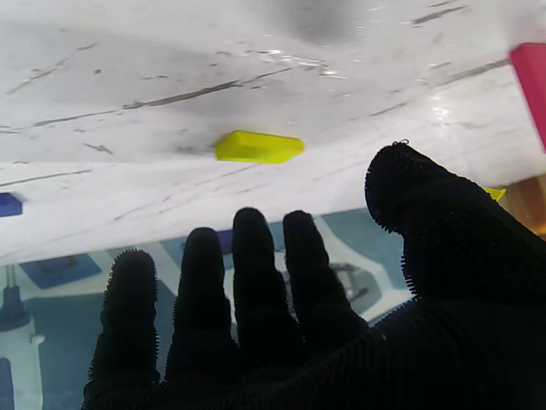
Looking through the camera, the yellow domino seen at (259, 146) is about 14.5 centimetres away.
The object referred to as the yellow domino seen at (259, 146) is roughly 4.6 centimetres long.
